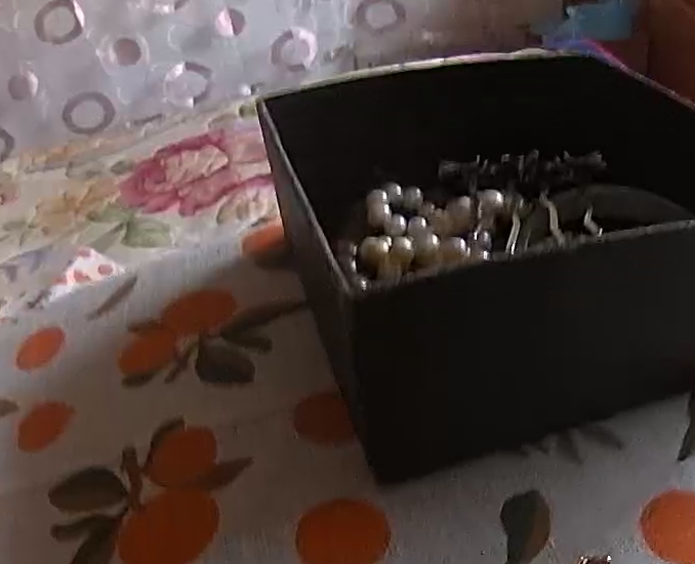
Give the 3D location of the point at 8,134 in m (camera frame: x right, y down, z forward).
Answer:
(-1.064, -0.532, 1.766)

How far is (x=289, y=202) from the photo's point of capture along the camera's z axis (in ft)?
0.54

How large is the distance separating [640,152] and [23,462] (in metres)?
0.22

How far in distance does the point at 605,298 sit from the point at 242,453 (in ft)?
0.32

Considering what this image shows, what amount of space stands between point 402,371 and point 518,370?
1.03 inches

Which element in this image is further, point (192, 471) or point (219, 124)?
point (219, 124)

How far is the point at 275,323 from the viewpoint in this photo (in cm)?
19.8

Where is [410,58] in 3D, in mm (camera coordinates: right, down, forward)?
(181, -759, 2028)

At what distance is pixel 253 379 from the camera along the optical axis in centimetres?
17.9

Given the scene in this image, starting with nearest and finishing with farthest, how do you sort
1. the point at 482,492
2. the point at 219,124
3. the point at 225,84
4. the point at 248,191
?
the point at 482,492 → the point at 248,191 → the point at 219,124 → the point at 225,84

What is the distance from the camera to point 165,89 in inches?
73.98

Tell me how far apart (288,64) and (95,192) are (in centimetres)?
109.7

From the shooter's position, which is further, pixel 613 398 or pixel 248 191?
pixel 248 191

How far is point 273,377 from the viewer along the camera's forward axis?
0.585 feet

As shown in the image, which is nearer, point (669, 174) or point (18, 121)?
point (669, 174)

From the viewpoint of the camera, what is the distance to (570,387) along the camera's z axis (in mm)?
135

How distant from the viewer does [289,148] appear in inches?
8.35

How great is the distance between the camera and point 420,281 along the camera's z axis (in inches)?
4.28

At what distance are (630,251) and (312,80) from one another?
2008mm

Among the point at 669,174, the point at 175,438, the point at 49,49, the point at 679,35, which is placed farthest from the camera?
the point at 49,49

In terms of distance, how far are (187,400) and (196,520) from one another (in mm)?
43

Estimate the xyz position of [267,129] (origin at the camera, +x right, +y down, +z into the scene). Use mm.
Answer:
(-25, -47, 187)

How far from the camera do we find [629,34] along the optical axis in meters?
1.66
